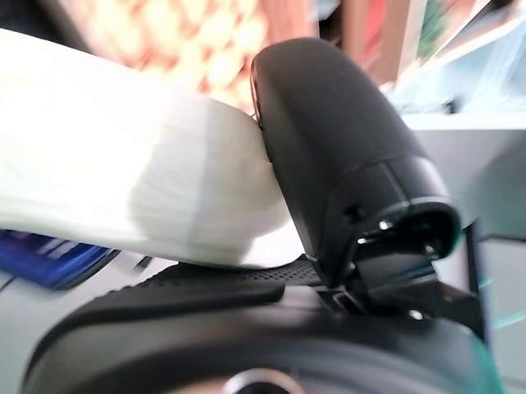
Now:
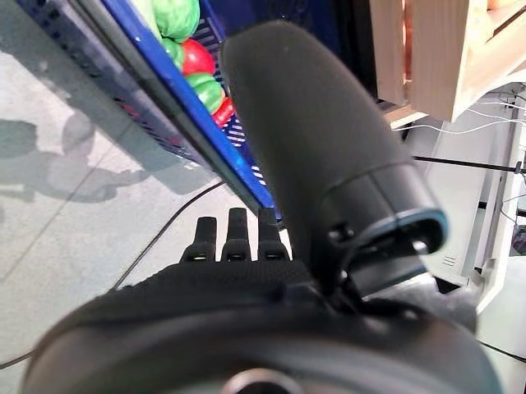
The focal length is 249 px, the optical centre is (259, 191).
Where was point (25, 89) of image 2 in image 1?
out of view
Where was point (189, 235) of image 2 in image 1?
[29, 300]
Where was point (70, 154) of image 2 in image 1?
out of view
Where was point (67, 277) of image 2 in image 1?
out of view
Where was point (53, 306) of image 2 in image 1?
out of view
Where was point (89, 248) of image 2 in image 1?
out of view
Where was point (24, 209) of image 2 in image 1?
out of view
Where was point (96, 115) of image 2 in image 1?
out of view
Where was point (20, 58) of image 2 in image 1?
out of view
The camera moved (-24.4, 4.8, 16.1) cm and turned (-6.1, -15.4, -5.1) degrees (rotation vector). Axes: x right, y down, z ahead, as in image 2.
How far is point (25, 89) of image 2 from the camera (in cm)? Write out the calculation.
Match in image 1: out of view, so can't triangulate
Depth ≈ 36.5 cm
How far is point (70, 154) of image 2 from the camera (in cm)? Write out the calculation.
Match in image 1: out of view, so can't triangulate
Depth ≈ 42.7 cm
